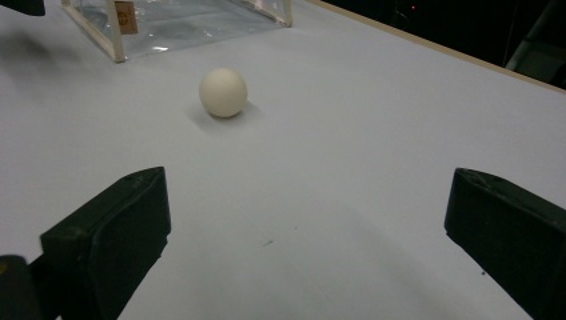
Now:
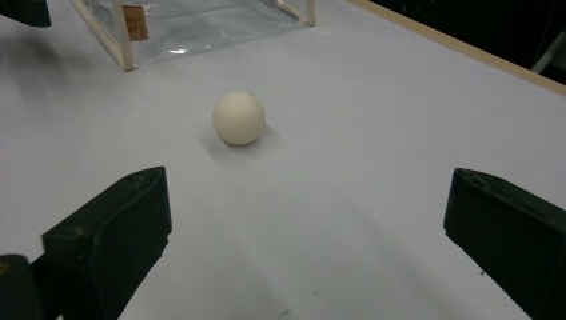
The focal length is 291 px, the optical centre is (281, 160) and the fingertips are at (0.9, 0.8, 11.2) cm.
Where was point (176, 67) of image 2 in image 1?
[165, 59]
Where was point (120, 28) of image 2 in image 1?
[112, 22]
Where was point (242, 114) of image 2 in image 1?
[226, 88]
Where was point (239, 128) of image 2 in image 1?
[225, 101]
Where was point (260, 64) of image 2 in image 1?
[243, 57]
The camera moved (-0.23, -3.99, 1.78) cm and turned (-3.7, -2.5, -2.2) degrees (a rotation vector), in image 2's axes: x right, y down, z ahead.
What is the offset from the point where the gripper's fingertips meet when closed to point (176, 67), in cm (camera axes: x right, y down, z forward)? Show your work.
Match in image 1: (165, 59)
Lens distortion: small
Corrected for the turn = (165, 59) rotated by (3.7, 2.5, 2.2) degrees = (181, 35)
Shift in y = 35 - 67 = -32 px
Pixels from centre = 35 - 160 = -125 px
Depth = (focal length × move down - pixels from centre × move ahead) / shift = (291 × (-3.99) - (-125) × 1.78) / (-32) = (-1161.09 - (-222.5)) / (-32) = -938.59 / (-32) = 29.3 cm
Right of the camera = (x - centre x) × depth / focal length = (176 - 281) × 29.3 / 291 = -10.6 cm
Down from the camera = (y - centre y) × depth / focal length = (67 - 160) × 29.3 / 291 = -9.4 cm
Offset = (right, down, depth) - fingertips = (-10.6, -9.4, 29.3) - (0.9, 0.8, 11.2) = (-11.5, -10.2, 18.1) cm
Between the fingers? no
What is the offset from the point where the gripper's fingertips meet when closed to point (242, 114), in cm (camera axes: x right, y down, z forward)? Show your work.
Match in image 1: (226, 88)
Lens distortion: small
Corrected for the turn = (226, 88) rotated by (3.7, 2.5, 2.2) degrees = (241, 66)
Shift in y = 66 - 114 = -48 px
Pixels from centre = 66 - 160 = -94 px
Depth = (focal length × move down - pixels from centre × move ahead) / shift = (291 × (-3.99) - (-94) × 1.78) / (-48) = (-1161.09 - (-167.32)) / (-48) = -993.77 / (-48) = 20.7 cm
Right of the camera = (x - centre x) × depth / focal length = (242 - 281) × 20.7 / 291 = -2.8 cm
Down from the camera = (y - centre y) × depth / focal length = (114 - 160) × 20.7 / 291 = -3.3 cm
Offset = (right, down, depth) - fingertips = (-2.8, -3.3, 20.7) - (0.9, 0.8, 11.2) = (-3.7, -4.1, 9.5) cm
Between the fingers? no
